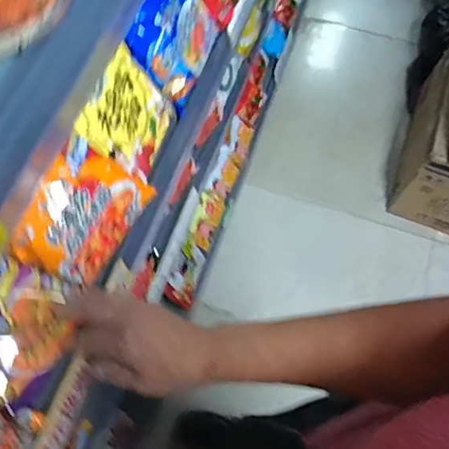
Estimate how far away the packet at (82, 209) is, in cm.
55.6
